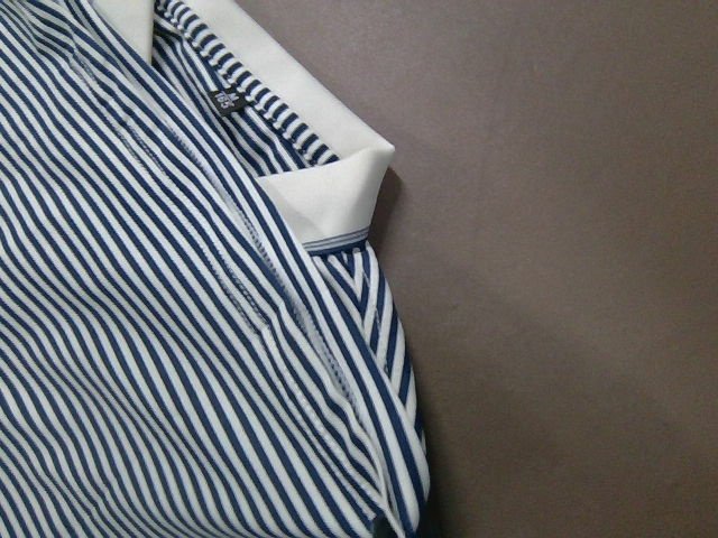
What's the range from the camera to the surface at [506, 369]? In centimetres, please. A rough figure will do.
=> 21
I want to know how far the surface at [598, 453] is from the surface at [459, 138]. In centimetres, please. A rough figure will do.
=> 14
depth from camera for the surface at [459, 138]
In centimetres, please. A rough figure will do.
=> 23
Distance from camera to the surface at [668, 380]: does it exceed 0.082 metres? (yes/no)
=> Yes.
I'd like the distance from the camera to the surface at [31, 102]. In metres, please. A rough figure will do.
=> 0.26
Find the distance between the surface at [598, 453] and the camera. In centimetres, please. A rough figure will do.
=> 20
